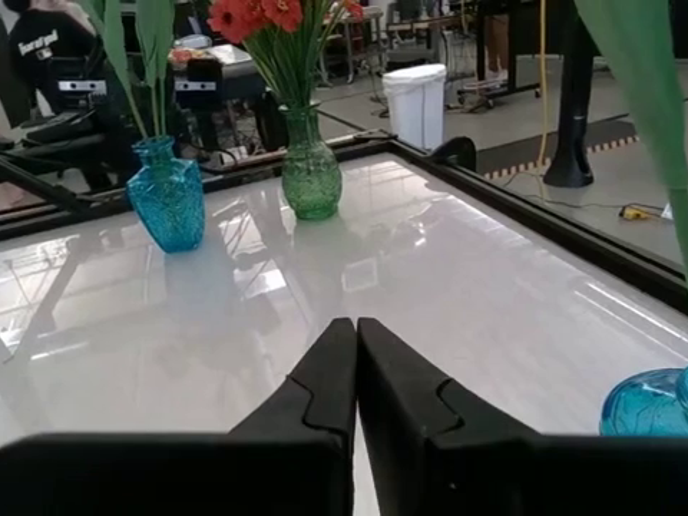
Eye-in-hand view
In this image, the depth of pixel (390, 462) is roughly 7.5 centimetres.
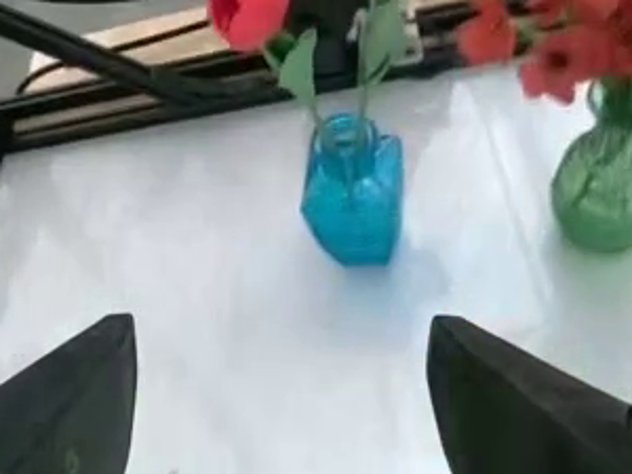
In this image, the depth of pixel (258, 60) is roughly 68.3 centimetres.
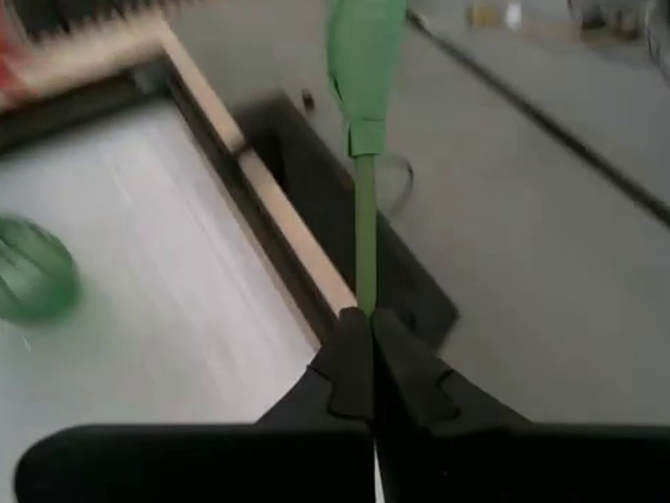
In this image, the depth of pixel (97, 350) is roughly 36.9 centimetres.
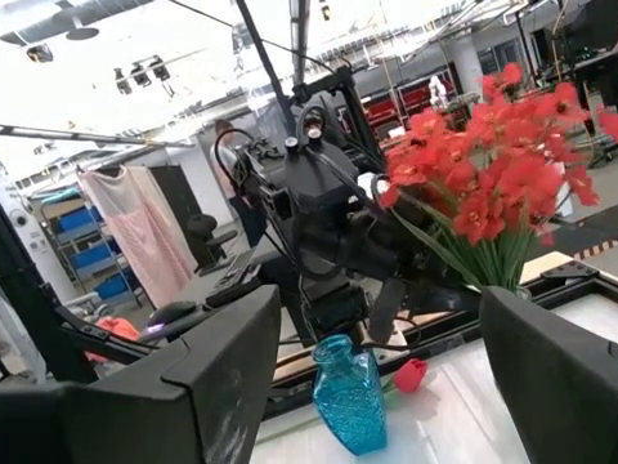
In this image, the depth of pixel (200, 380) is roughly 6.3 centimetres.
